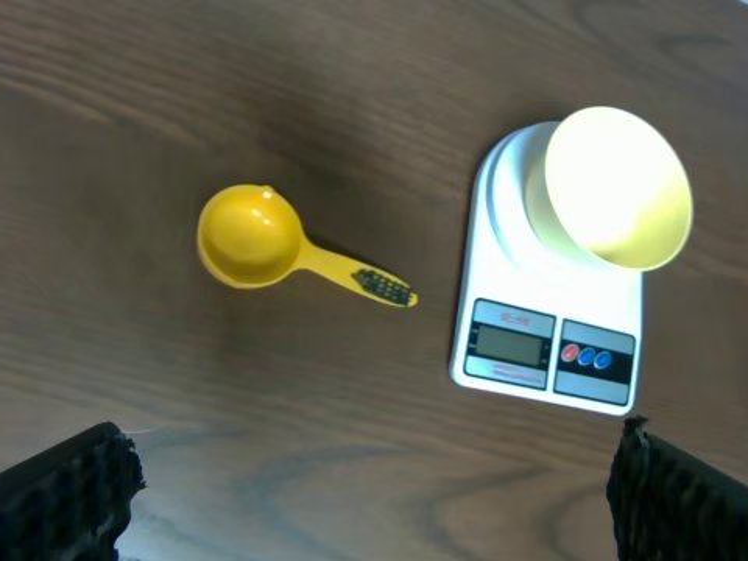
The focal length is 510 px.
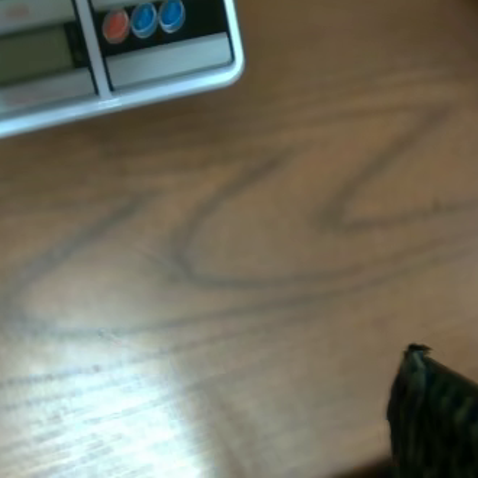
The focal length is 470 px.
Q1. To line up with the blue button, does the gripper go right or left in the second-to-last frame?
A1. Right.

